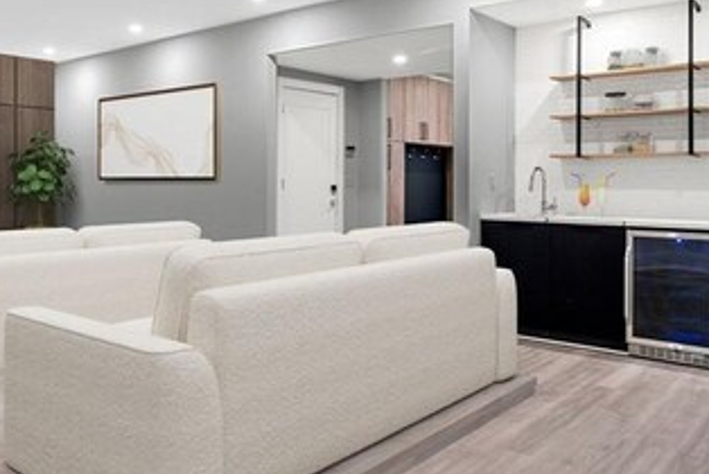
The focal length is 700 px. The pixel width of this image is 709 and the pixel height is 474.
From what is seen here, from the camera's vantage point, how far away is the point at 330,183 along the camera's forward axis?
785 cm

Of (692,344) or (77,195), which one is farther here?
(77,195)

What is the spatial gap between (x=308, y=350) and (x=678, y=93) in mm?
3715

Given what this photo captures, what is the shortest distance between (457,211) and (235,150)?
7.99ft

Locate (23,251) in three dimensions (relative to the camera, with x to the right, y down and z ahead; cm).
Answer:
(-173, 7, 355)

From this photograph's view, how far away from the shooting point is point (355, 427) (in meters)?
2.52

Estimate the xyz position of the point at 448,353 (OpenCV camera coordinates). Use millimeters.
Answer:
(384, 479, 3050)

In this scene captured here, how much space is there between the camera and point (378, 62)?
22.6 ft

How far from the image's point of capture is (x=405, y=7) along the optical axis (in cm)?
532

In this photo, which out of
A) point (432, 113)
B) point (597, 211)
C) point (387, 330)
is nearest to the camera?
point (387, 330)

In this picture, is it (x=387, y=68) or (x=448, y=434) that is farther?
(x=387, y=68)

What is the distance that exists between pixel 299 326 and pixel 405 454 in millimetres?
757

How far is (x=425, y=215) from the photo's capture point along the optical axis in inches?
357

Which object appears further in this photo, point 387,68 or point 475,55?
point 387,68

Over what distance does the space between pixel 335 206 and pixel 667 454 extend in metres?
5.32

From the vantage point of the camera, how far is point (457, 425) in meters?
2.97

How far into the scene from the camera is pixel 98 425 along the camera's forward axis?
78.6 inches

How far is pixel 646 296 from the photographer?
4477mm

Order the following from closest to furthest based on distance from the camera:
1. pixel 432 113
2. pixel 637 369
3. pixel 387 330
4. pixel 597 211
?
pixel 387 330
pixel 637 369
pixel 597 211
pixel 432 113

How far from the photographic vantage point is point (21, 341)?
2244 mm

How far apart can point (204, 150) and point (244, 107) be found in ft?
2.22

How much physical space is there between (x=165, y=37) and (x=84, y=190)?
7.43ft

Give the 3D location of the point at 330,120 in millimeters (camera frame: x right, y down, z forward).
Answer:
(-282, -1324, 7827)
